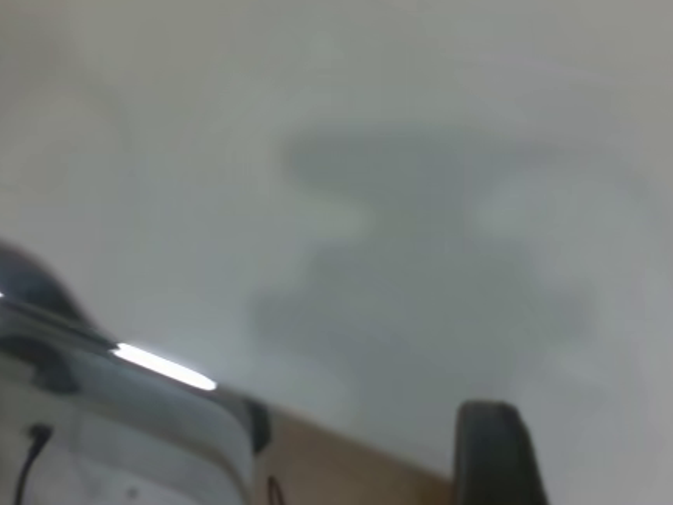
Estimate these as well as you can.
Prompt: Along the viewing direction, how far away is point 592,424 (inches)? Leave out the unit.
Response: 18.5

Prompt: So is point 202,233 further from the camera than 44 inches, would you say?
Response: No

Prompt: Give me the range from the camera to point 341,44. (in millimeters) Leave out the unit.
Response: 444

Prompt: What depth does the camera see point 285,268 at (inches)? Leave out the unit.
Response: 17.8

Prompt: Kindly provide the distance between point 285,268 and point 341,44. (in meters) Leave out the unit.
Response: 0.109

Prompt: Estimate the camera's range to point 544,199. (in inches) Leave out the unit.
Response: 18.0

